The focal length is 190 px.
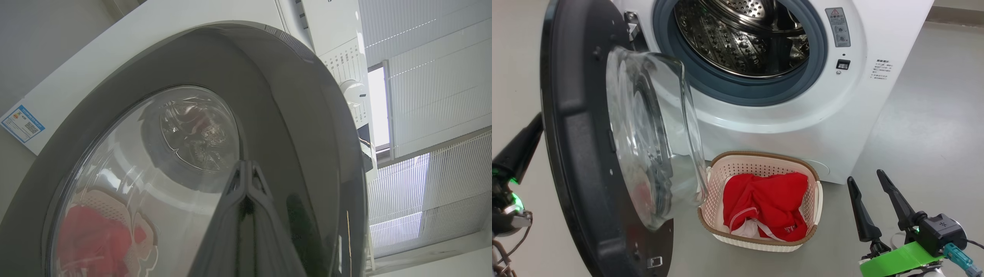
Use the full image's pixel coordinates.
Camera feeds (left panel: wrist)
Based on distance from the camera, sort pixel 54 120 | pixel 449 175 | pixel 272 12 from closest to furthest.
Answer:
pixel 272 12
pixel 54 120
pixel 449 175

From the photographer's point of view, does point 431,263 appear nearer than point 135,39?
No

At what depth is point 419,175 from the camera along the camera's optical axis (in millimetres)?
1645

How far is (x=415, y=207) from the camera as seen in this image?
5.984ft

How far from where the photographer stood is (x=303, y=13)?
1.044ft

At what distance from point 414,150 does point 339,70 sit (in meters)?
1.729

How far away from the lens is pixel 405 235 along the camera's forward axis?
6.621ft

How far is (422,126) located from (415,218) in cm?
113.0

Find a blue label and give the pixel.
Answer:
(22,124)

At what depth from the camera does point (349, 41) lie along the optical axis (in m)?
0.343

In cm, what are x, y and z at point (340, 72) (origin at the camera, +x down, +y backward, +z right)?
(-12.0, -36.8, 18.7)

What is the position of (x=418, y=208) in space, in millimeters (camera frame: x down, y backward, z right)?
(766, -1826, 1756)

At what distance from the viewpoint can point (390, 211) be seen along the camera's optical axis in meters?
1.870

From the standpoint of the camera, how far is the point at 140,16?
30.7 centimetres

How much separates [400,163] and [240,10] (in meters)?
1.944

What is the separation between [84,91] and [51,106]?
0.348ft

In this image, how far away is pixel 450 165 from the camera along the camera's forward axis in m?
1.582

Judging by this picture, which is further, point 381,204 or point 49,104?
point 381,204
